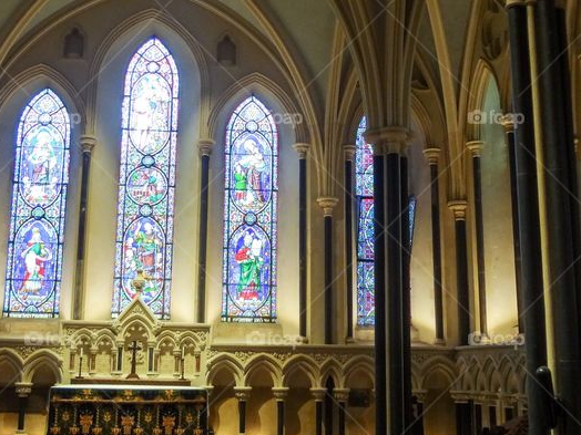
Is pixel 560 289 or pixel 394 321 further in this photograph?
pixel 394 321

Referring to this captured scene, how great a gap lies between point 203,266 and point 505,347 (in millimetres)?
6702

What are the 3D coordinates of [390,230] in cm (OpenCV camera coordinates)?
(148, 19, 1322)

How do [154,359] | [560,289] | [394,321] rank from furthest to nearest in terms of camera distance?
[154,359] → [394,321] → [560,289]

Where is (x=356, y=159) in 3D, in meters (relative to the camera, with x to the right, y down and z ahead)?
(1.51, -1.33, 20.42)

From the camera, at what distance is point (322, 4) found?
729 inches

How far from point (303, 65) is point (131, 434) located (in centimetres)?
910

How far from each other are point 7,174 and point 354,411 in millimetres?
9176

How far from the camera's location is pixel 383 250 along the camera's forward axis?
13.3 meters

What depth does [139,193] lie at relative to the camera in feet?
65.4

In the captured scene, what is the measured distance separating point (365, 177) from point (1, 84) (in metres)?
8.46

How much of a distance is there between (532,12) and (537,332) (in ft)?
10.1

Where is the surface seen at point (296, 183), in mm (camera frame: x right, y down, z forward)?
(133, -779, 20040)

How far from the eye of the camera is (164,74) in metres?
20.4

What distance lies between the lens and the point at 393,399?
12759mm

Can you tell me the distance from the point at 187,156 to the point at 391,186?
7.48 meters

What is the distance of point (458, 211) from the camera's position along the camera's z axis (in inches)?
745

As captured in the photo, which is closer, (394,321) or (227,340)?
(394,321)

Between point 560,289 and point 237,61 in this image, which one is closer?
point 560,289

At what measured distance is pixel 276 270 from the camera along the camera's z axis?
1986 centimetres

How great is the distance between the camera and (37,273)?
1924 centimetres

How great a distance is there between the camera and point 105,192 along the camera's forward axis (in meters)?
19.7

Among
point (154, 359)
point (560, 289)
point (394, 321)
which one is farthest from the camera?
point (154, 359)
